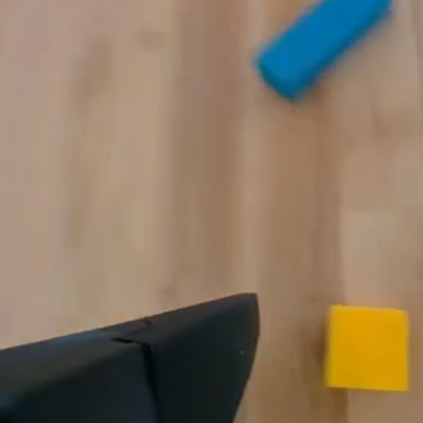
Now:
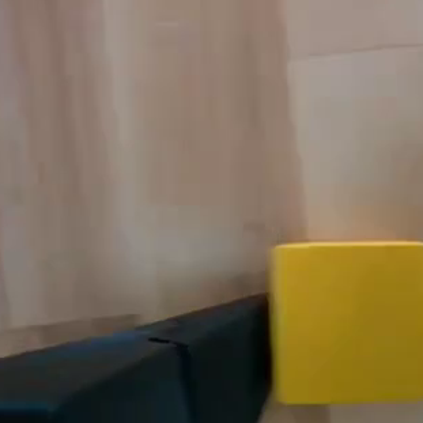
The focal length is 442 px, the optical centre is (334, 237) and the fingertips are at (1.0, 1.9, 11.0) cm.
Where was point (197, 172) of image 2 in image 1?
[286, 266]
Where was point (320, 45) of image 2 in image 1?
[359, 204]
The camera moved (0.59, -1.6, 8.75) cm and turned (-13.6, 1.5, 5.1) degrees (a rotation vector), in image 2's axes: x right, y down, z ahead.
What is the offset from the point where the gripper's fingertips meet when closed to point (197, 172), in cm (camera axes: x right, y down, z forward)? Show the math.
Same point in image 1: (286, 266)
Lens distortion: small
Corrected for the turn = (286, 266) rotated by (13.6, -1.5, -5.1) degrees = (272, 165)
Parallax in x = 272 - 197 = 75 px
Pixels from centre = 272 - 334 = -62 px
Depth = (focal length * move right - pixels from centre * move ahead) / parallax = (442 * 0.59 - (-62) * 8.75) / 75 = (260.78 - (-542.5)) / 75 = 803.28 / 75 = 10.7 cm
Right of the camera = (x - centre x) * depth / focal length = (197 - 334) * 10.7 / 442 = -3.3 cm
Down from the camera = (y - centre y) * depth / focal length = (172 - 237) * 10.7 / 442 = -1.6 cm
Offset = (right, down, depth) - fingertips = (-3.3, -1.6, 10.7) - (1.0, 1.9, 11.0) = (-4.3, -3.5, -0.3) cm
Between the fingers? no
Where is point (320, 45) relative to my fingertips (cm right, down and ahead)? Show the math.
Same point in image 1: (359, 204)
Lens distortion: small
Corrected for the turn = (359, 204) rotated by (13.6, -1.5, -5.1) degrees = (340, 93)
Parallax in y = 93 - 45 = 48 px
Pixels from centre = 93 - 237 = -144 px
Depth = (focal length * move down - pixels from centre * move ahead) / parallax = (442 * (-1.6) - (-144) * 8.75) / 48 = (-707.2 - (-1260)) / 48 = 552.8 / 48 = 11.5 cm
Right of the camera = (x - centre x) * depth / focal length = (320 - 334) * 11.5 / 442 = -0.4 cm
Down from the camera = (y - centre y) * depth / focal length = (45 - 237) * 11.5 / 442 = -5.0 cm
Offset = (right, down, depth) - fingertips = (-0.4, -5.0, 11.5) - (1.0, 1.9, 11.0) = (-1.4, -6.9, 0.5) cm
Between the fingers? no
